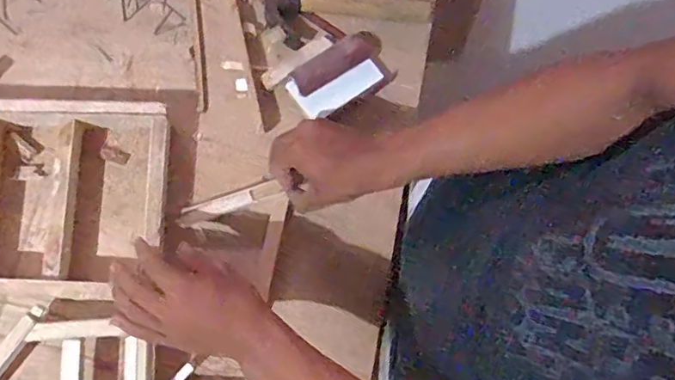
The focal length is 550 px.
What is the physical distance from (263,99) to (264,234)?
169mm

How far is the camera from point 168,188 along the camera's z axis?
25.97 inches

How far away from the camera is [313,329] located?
65.2 cm

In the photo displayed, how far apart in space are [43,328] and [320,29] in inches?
19.02

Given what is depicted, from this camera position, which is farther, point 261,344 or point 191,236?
point 191,236

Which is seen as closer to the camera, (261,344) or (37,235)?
(261,344)

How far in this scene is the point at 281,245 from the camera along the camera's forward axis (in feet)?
2.186

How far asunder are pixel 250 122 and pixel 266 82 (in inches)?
2.19

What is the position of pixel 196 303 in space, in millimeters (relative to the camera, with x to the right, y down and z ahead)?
(-131, 103, 506)

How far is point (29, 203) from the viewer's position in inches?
25.66

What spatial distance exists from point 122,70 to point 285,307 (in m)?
0.363

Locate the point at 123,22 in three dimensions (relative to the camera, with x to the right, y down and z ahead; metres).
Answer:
(-0.285, -0.222, 0.691)

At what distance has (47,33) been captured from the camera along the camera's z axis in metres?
0.673

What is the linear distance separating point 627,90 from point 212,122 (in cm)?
45.0

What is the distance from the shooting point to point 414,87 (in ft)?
2.384

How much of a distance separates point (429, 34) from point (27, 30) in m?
0.531

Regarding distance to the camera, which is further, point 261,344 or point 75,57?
point 75,57

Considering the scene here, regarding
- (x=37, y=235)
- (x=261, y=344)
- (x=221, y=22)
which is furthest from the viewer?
(x=221, y=22)

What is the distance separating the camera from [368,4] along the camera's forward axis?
71.9 centimetres

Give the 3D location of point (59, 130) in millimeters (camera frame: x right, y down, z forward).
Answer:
(-337, -72, 636)

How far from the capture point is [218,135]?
26.80 inches

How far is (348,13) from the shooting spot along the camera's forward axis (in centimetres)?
71.7

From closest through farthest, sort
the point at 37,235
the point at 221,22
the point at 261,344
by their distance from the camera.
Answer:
the point at 261,344
the point at 37,235
the point at 221,22
